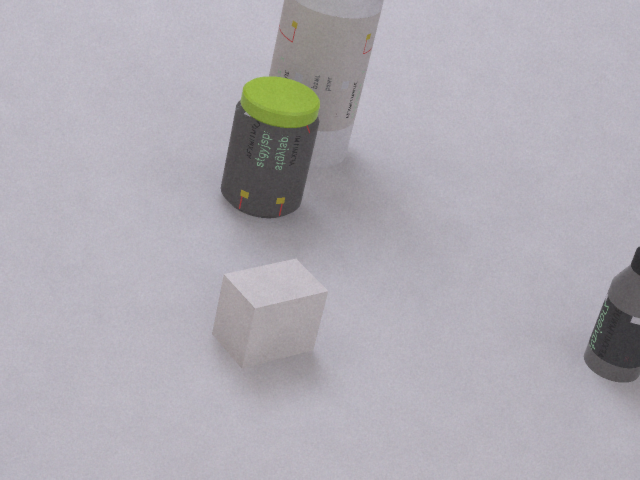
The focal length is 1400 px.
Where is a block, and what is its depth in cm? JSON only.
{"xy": [269, 312], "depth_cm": 102.1}
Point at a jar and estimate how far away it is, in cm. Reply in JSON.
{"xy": [270, 147], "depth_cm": 117.5}
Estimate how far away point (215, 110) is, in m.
1.367
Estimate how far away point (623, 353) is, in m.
1.106
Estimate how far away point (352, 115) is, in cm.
130.4
